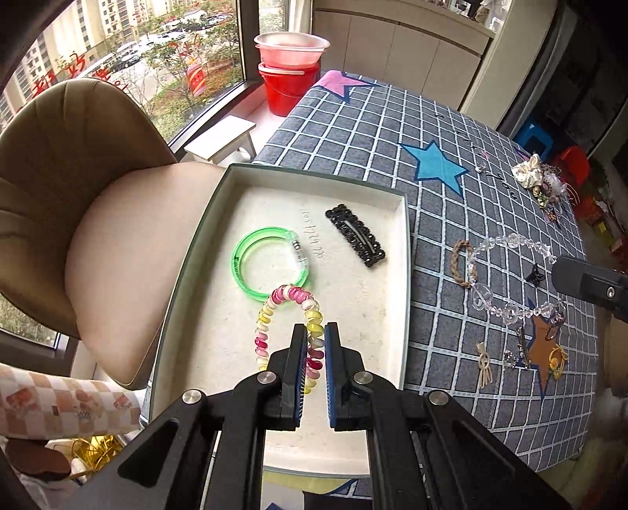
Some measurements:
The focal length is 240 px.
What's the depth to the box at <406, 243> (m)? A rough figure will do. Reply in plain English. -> The camera sees the box at <406, 243> at a depth of 0.23 meters.
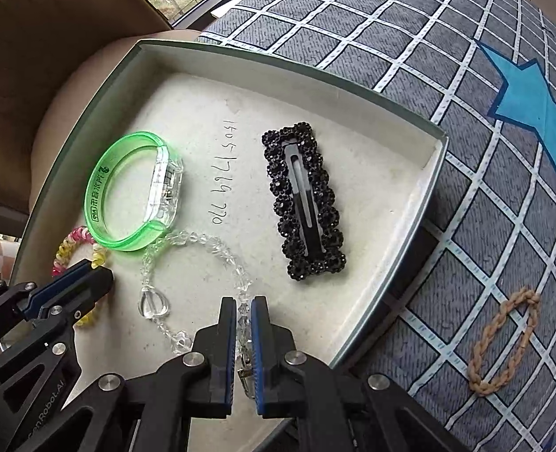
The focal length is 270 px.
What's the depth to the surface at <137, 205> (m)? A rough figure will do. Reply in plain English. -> The camera sees the surface at <137, 205> at a depth of 0.16 meters.
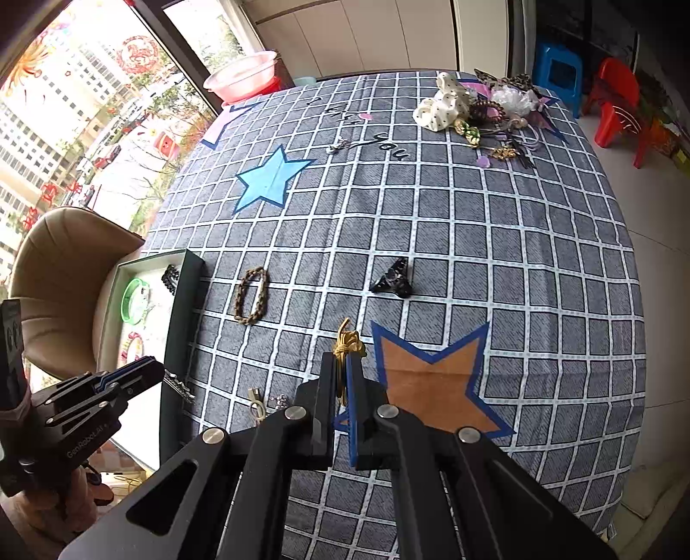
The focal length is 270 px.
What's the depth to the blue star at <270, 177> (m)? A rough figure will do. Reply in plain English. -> The camera sees the blue star at <270, 177> at a depth of 0.35 meters.
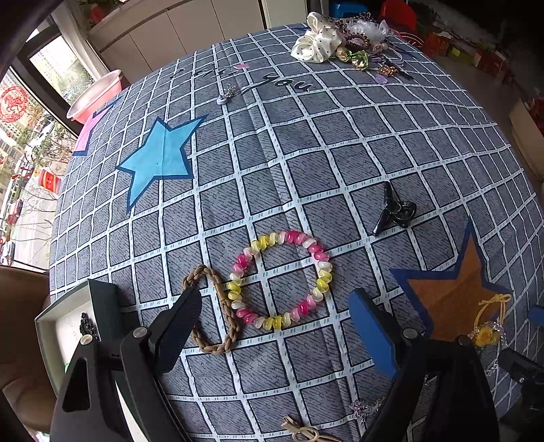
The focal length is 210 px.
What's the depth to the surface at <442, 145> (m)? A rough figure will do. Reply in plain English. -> The camera sees the surface at <442, 145> at a depth of 0.16 meters.
